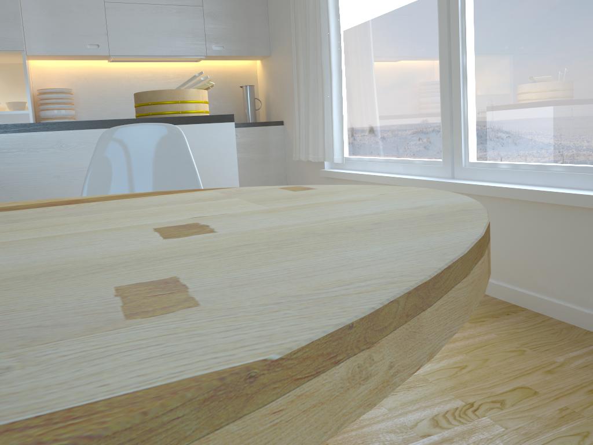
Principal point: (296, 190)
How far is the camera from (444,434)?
140 centimetres

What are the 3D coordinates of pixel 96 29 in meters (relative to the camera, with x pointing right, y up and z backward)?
(-1.60, 1.28, -4.09)

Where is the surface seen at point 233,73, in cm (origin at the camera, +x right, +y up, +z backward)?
(-62, 113, -497)

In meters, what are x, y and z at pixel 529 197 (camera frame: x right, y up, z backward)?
(0.98, -0.03, -2.16)

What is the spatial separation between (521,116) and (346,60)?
1.61 metres

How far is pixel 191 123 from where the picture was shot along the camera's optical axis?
2.46 meters

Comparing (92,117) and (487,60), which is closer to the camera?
(487,60)

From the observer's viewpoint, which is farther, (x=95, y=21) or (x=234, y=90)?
(x=234, y=90)

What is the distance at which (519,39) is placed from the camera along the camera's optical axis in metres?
2.30

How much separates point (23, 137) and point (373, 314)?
2.22 metres

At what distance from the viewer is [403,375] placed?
37cm

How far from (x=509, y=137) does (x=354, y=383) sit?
2.32m

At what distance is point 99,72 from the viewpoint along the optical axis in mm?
4480

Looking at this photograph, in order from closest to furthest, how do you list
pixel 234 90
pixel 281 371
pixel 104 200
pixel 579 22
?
pixel 281 371 < pixel 104 200 < pixel 579 22 < pixel 234 90

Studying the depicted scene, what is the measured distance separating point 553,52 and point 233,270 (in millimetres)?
2139

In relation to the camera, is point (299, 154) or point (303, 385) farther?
point (299, 154)

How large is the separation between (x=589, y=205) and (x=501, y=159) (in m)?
0.60

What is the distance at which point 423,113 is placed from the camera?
2.95 metres

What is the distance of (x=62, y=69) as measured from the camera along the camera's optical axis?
4359mm

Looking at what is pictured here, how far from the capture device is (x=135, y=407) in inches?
8.9

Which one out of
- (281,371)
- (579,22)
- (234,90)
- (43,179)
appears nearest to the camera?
(281,371)

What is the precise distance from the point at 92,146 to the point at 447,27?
1853mm

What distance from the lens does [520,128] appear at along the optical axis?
7.68 ft
